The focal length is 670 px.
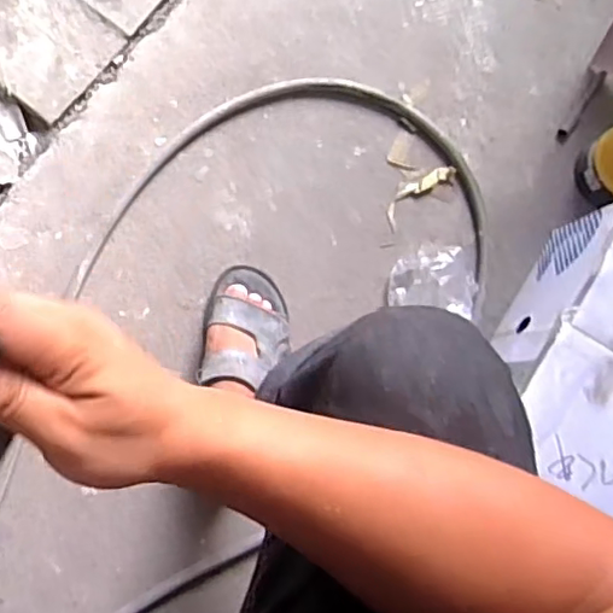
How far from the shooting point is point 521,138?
1.003m

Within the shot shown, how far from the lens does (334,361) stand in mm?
429

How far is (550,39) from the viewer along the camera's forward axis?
40.71 inches

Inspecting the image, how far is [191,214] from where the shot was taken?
2.894 ft

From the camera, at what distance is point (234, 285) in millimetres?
835

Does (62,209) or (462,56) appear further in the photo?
(462,56)

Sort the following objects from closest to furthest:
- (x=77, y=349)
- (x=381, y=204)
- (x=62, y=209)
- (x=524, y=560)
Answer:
1. (x=77, y=349)
2. (x=524, y=560)
3. (x=62, y=209)
4. (x=381, y=204)

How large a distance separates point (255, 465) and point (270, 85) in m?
0.733

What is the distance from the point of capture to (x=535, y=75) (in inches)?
40.46

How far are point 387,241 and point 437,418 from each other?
1.851 feet

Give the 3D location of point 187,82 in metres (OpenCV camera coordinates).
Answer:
(-0.167, -0.312, 0.914)

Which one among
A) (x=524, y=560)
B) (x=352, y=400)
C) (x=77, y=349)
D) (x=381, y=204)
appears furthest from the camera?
(x=381, y=204)

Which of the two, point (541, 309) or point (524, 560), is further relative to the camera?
point (541, 309)

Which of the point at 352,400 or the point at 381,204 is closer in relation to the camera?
the point at 352,400

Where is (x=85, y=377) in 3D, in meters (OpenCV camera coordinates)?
(-0.090, 0.029, 0.262)

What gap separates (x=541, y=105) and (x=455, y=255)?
0.302 metres

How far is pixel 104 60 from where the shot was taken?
2.960 ft

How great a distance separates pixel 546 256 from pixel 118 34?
648mm

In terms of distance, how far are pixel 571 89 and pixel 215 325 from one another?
610 mm

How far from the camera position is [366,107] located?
3.133ft

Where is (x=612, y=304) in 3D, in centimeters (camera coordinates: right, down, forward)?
(31.3, -0.4, 79.1)

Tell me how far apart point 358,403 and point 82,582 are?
57.1 cm

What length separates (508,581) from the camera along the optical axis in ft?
1.027
